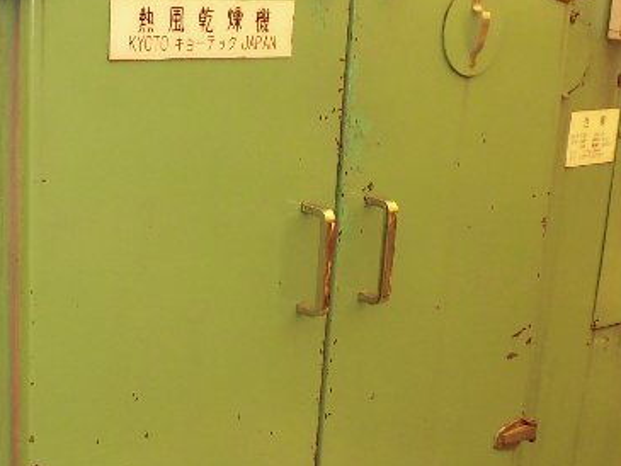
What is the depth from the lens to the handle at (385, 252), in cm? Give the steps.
Edges: (381, 197), (377, 304)
Physical size across the line of sight: about 17.0 cm
Apparent size = sqrt((381 - 377)^2 + (304 - 197)^2) = 107 px
Focal length: about 1210 px
Depth = focal length * physical size / apparent size = 1210 * 17.0 / 107 = 192.2 cm
